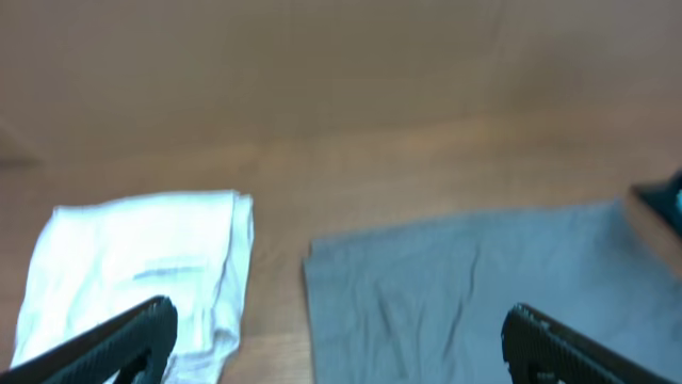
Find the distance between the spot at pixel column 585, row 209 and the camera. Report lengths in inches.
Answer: Roughly 22.7 inches.
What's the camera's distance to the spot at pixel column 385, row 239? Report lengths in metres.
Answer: Roughly 0.536 metres.
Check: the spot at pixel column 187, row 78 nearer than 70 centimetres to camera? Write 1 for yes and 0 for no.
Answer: 1
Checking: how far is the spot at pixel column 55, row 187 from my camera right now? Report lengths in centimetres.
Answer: It's roughly 59.5 centimetres from the lens.
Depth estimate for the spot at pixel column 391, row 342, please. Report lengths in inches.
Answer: Somewhere near 17.3 inches.
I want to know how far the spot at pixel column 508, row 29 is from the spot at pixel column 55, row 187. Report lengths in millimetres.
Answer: Best guess: 818 millimetres.
